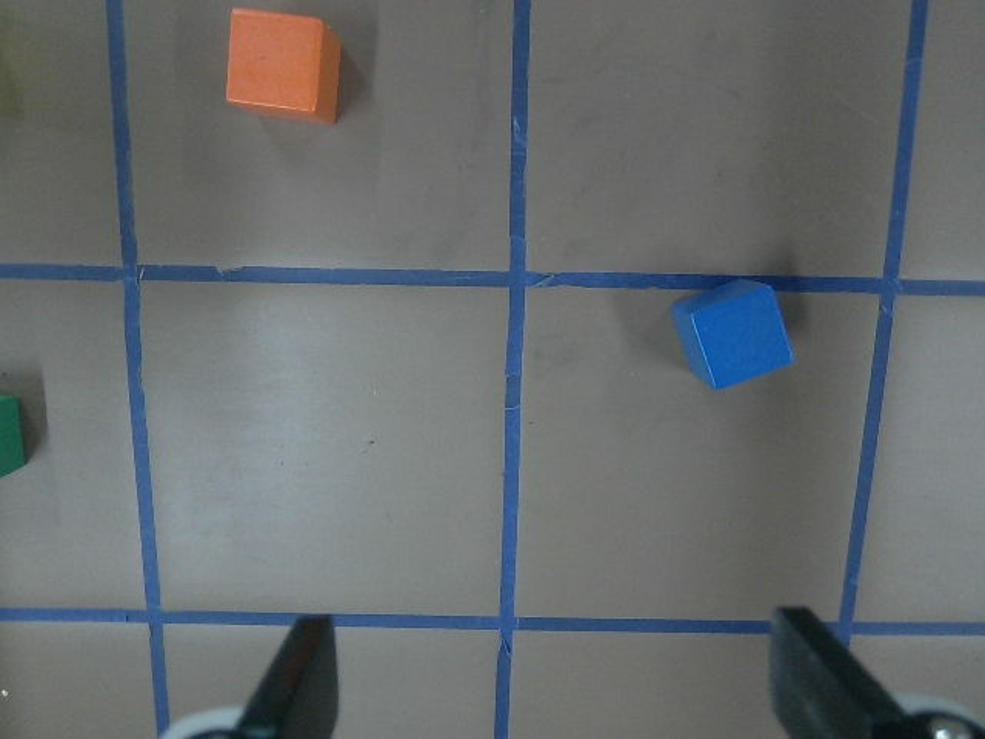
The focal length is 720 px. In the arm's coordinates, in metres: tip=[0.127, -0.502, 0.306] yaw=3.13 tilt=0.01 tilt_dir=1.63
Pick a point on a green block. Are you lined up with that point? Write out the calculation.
Green block: at (11, 438)
Going straight down, the gripper lands at: (514, 397)
Error right in the image ≈ -0.327 m
Error up in the image ≈ -0.017 m
Image right, in the arm's axes = (cos(yaw), sin(yaw)) = (cos(3.13), sin(3.13)) = (-1.000, 0.012)
Image up, in the arm's axes = (-sin(yaw), cos(yaw)) = (-0.012, -1.000)
Move = error right × image right + error up × image up = -0.327 × (-1.000, 0.012) + (-0.017) × (-0.012, -1.000) = (0.327, 0.013) m
Goal = tip + move = (0.127, -0.502) + (0.327, 0.013) = (0.454, -0.489) m
Length of the move = √(0.327² + 0.013²) = 0.327 m
Lined up (within 0.02 m)? 0.327 ≥ 0.02, so no
